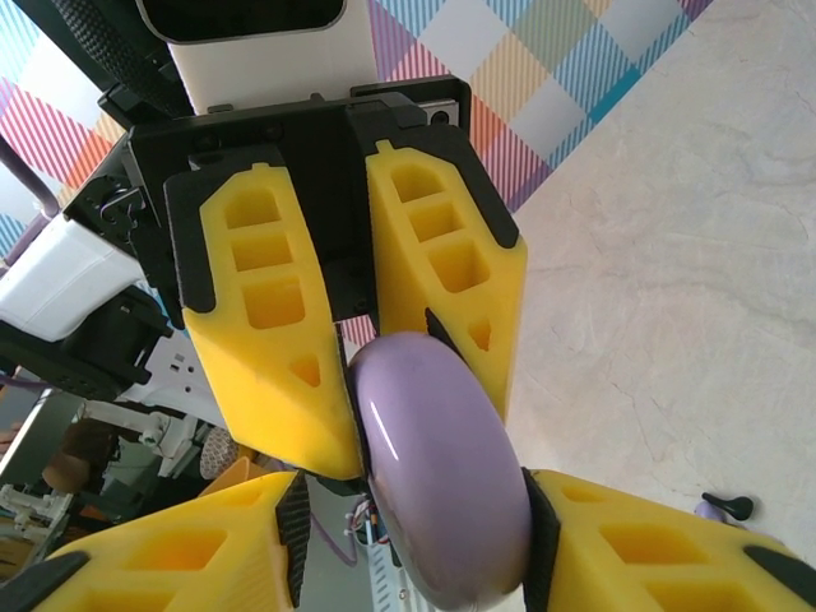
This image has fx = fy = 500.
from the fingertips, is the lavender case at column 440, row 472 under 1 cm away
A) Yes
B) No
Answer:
B
